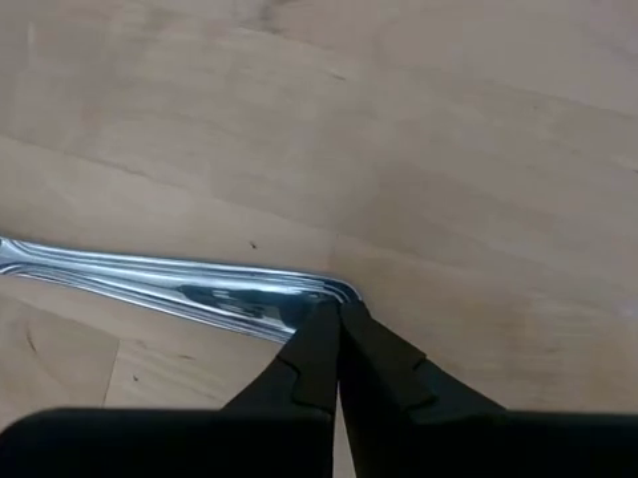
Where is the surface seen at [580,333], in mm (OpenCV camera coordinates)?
(61, 22, 104)

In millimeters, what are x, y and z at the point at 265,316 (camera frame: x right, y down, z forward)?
(-14, 20, 112)

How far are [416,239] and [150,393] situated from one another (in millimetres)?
84

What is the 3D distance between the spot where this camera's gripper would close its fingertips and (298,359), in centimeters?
3.9

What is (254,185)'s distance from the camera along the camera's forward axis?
4.45 inches

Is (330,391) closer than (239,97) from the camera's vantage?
Yes

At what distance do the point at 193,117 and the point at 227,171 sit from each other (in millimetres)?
18

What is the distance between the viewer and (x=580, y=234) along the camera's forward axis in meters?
0.104

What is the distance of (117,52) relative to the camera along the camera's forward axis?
11.7cm

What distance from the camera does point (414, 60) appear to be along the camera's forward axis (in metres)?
0.108

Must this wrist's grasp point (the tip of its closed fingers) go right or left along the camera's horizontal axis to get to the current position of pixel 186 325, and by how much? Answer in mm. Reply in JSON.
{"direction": "left", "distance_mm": 40}

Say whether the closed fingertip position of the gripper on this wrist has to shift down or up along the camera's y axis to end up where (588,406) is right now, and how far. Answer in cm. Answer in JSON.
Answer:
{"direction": "down", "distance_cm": 2.1}

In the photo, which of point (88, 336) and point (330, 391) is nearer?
point (330, 391)

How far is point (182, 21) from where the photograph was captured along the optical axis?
4.51 inches

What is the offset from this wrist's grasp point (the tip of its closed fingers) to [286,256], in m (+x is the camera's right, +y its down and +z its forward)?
(-0.013, -0.014, 0.003)

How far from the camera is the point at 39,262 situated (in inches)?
4.66

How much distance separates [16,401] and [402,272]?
4.68 inches

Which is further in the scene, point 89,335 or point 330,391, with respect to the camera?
point 89,335

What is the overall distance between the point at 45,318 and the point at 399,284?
101 millimetres

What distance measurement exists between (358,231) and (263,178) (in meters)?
0.028

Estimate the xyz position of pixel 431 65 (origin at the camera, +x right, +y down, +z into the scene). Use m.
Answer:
(0.027, -0.043, 0.108)

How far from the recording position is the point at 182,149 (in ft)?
0.378

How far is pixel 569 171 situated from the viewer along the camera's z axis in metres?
0.104

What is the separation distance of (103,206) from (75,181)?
12 millimetres

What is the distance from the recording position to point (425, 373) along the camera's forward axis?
68 millimetres
